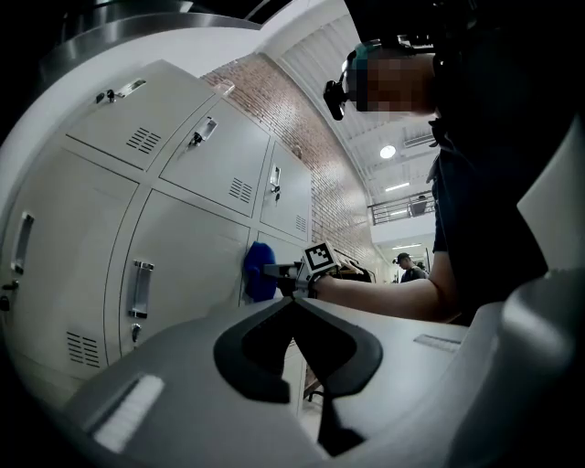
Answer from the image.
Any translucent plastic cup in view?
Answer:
No.
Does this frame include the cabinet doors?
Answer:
Yes.
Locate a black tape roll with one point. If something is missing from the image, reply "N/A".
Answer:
N/A
